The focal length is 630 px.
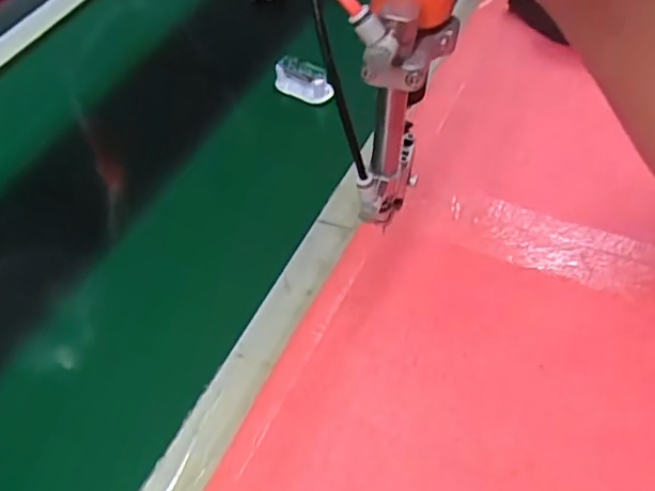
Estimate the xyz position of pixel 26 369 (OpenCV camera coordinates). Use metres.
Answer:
(-0.401, 0.166, 0.816)

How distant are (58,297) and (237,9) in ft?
1.834

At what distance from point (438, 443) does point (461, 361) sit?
0.175 feet

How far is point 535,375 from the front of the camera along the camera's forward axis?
37.2 centimetres

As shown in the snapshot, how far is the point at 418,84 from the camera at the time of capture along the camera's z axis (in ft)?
0.845

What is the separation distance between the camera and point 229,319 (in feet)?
2.932

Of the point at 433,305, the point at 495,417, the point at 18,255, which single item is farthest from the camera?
the point at 18,255

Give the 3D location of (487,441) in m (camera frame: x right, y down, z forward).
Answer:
(0.088, 0.109, 0.348)

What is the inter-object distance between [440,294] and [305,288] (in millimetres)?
92

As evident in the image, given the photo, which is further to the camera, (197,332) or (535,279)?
(197,332)

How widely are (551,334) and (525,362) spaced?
2.6 cm

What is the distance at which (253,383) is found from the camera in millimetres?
388

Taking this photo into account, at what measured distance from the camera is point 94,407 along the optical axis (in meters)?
0.870

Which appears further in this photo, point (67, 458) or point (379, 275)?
point (67, 458)

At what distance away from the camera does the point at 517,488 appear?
0.331 m

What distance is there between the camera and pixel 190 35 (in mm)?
1079

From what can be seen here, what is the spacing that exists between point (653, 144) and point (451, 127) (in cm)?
18.3

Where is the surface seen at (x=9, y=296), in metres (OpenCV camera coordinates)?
(-0.423, 0.068, 0.814)

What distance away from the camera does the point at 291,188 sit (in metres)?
0.811

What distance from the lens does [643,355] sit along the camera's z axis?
371mm

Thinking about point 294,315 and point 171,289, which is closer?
point 294,315

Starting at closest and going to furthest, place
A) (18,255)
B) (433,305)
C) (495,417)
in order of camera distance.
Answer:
(495,417) → (433,305) → (18,255)

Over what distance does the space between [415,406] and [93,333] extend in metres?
0.649
